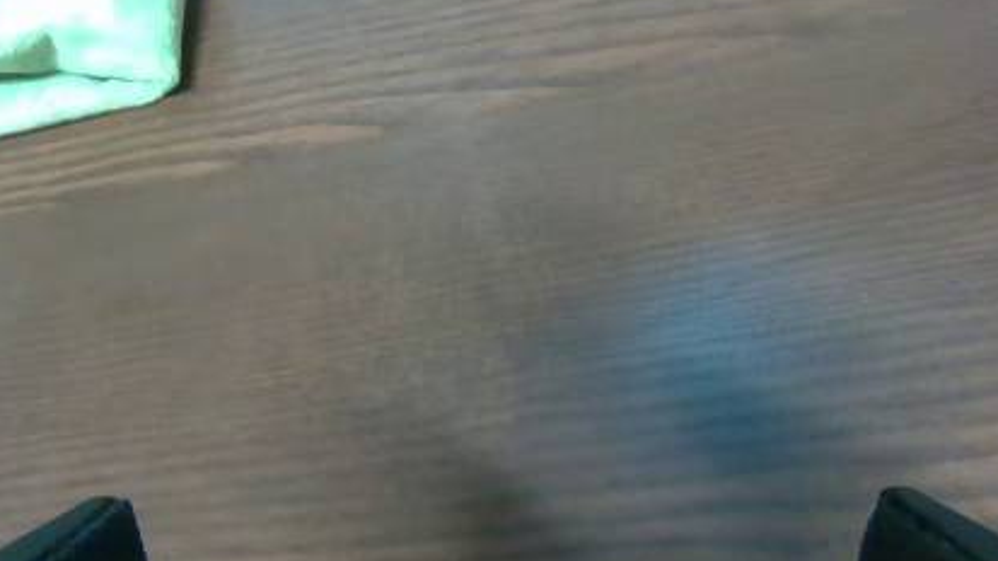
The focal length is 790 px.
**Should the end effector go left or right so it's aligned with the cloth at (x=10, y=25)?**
left

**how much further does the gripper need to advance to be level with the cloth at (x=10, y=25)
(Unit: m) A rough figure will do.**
0.28

